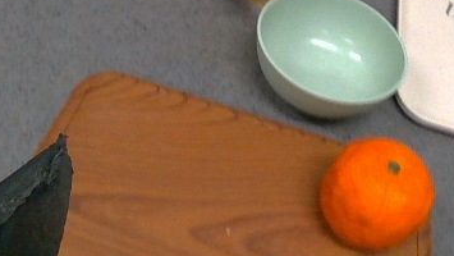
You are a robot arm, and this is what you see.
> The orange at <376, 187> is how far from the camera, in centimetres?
33 centimetres
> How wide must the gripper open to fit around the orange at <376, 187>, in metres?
0.08 metres
